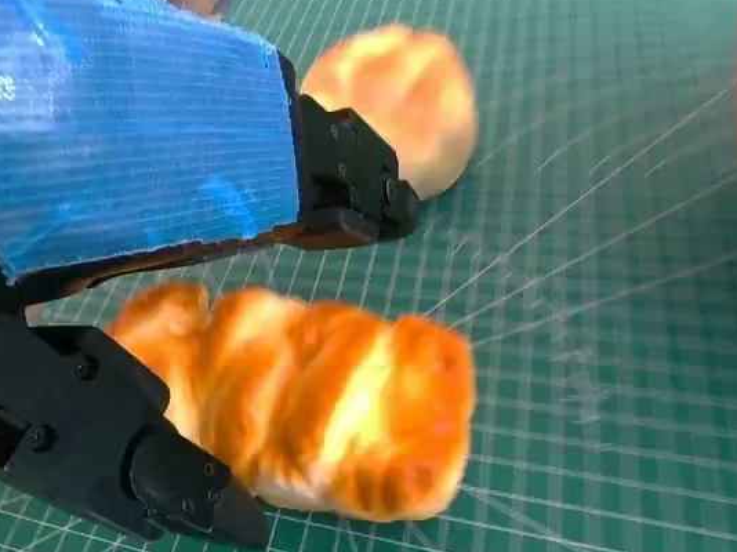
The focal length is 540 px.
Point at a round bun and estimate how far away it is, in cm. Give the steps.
Pixel: (406, 86)
Edge pixels: (345, 39), (472, 153)
Apparent size = sqrt((472 - 345)**2 + (153 - 39)**2) = 171 px
Actual size ~ 6.9 cm
Distance from the camera = focal length * actual size / apparent size = 540 * 6.9 / 171 = 21.8 cm
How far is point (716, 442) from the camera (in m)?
0.151
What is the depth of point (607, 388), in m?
0.166
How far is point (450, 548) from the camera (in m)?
0.151
